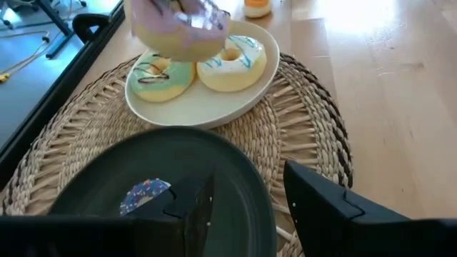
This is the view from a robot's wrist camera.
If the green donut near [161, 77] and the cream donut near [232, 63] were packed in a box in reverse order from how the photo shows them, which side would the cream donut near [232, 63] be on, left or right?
Left
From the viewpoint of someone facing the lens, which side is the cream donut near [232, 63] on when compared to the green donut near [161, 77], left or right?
Left
